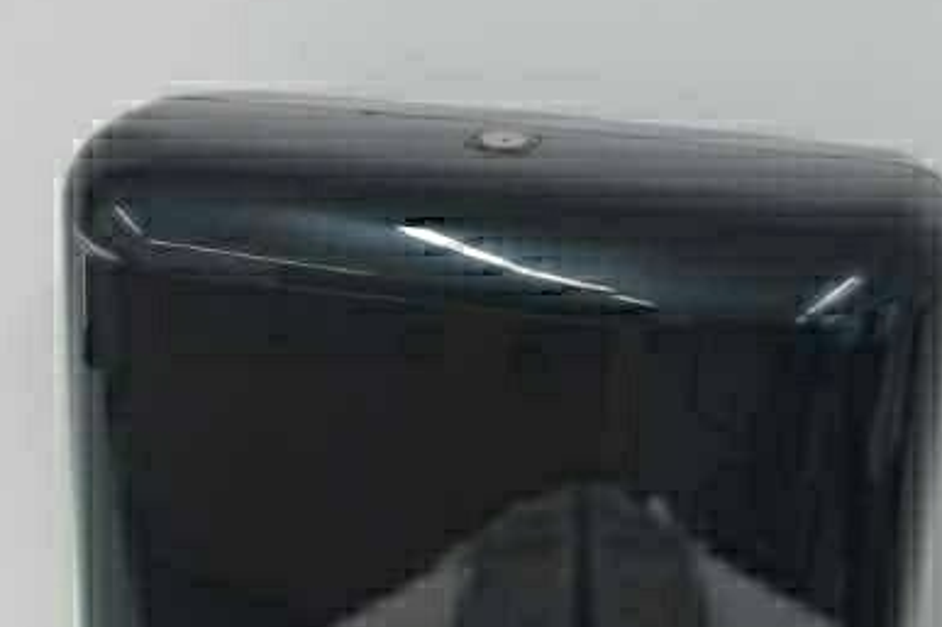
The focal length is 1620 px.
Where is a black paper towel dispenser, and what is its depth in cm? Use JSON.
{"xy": [516, 386], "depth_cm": 50.4}
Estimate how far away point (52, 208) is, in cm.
68.6
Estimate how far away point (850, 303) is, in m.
0.496
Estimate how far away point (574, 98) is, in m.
0.636
